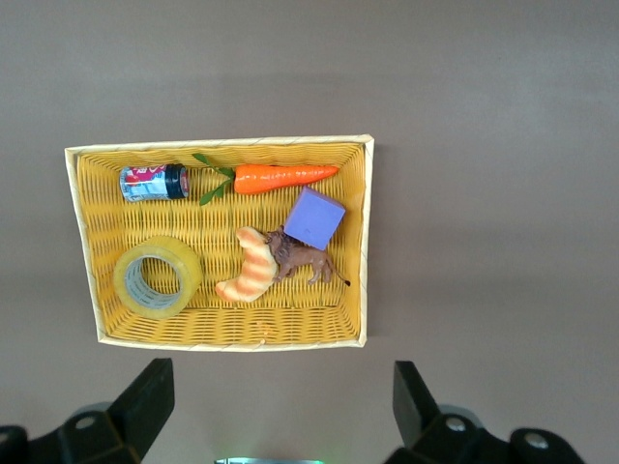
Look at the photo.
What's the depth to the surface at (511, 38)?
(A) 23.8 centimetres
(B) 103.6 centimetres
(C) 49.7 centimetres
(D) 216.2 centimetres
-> C
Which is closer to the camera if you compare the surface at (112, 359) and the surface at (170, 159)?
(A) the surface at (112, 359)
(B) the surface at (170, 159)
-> B
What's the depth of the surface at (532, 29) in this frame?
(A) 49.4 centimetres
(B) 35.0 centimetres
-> A
